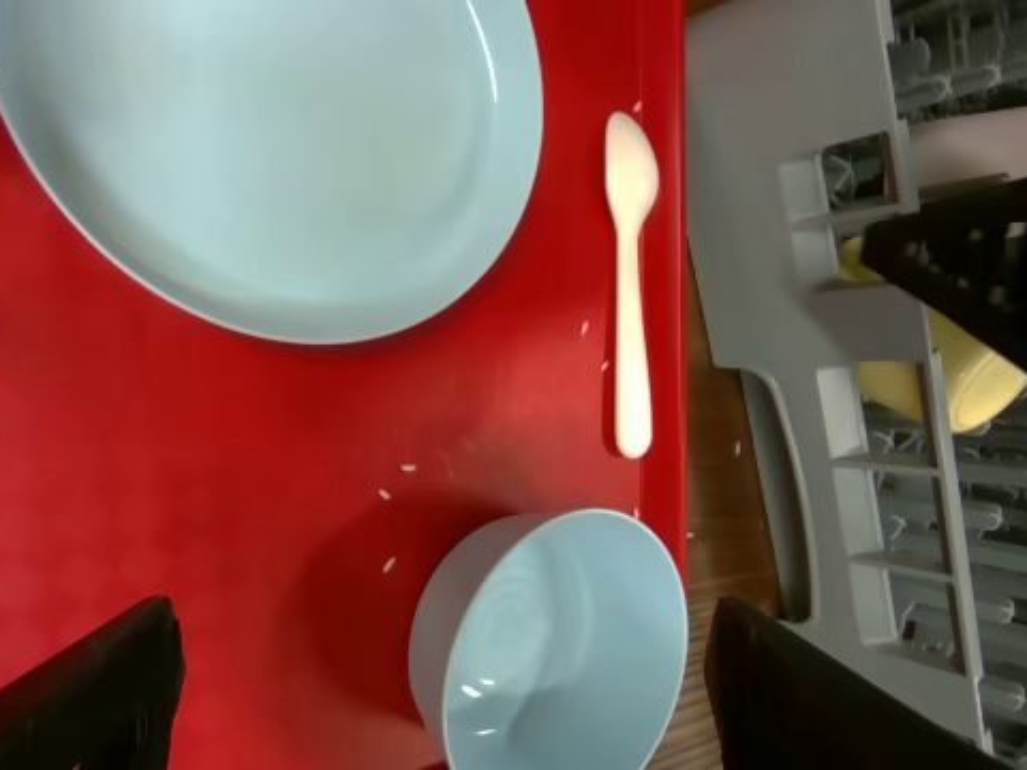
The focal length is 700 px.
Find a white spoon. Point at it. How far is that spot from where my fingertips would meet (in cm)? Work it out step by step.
Where the fingertips would meet: pixel (443, 632), depth ≈ 9.5 cm
White spoon: pixel (632, 163), depth ≈ 31.4 cm
Forward = object depth − fingertip depth = 31.4 − 9.5 = 21.9 cm
Right of the fingertips ≈ 8.4 cm
Down from the fingertips ≈ -13.5 cm
Distance = √(forward² + right² + down²) = √(21.9² + 8.4² + (-13.5)²) = 27.1 cm
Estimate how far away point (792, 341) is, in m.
0.327
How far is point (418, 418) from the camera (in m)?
0.268
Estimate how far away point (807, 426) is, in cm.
32.4
